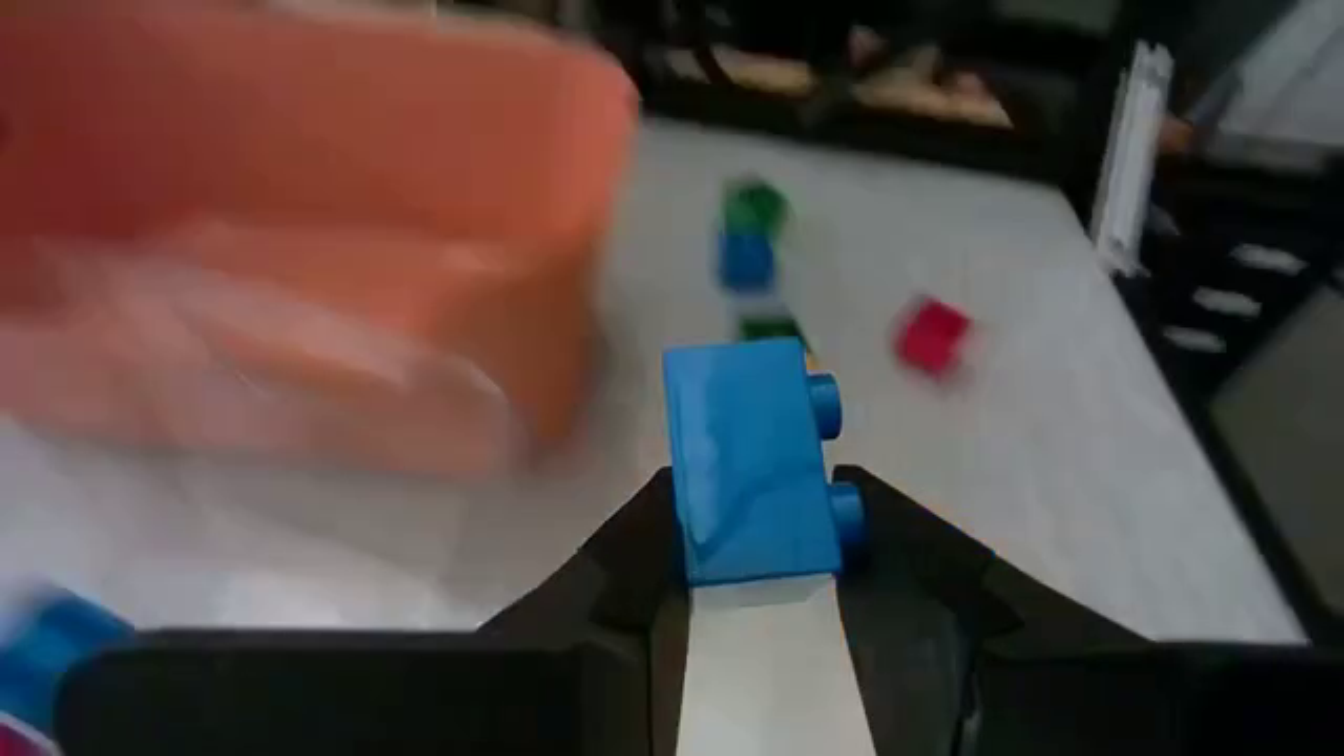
Would the centre of the photo get closer to the red block at (931, 337) if the red block at (931, 337) were nudged slightly rightward? -> no
Suppose the blue block at (771, 523) and the red block at (931, 337) traded spots. Would the blue block at (771, 523) then be farther from the camera than the red block at (931, 337)? -> yes
